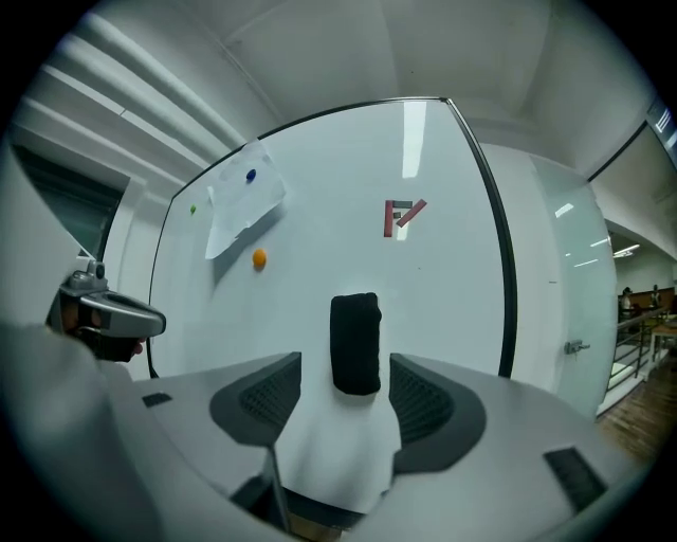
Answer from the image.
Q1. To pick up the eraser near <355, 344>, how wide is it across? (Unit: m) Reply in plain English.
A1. The width of the eraser near <355, 344> is 0.054 meters.

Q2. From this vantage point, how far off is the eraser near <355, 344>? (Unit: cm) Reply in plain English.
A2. The eraser near <355, 344> is at a depth of 16.1 centimeters.

